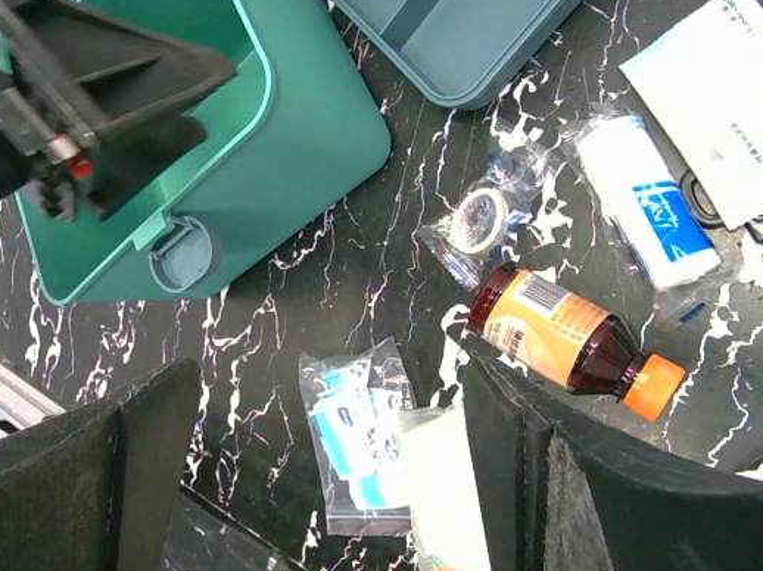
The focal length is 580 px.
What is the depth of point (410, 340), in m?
0.363
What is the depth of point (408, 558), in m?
0.364
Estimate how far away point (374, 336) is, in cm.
37.7
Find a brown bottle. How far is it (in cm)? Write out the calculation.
Position in the image: (570, 339)
Endpoints: (478, 293), (672, 395)
Apparent size = √((672 - 478)² + (395 - 293)²) = 219 px
True size ≈ 9.8 cm
Distance = focal length · true size / apparent size = 580 · 9.8 / 219 = 26.0 cm
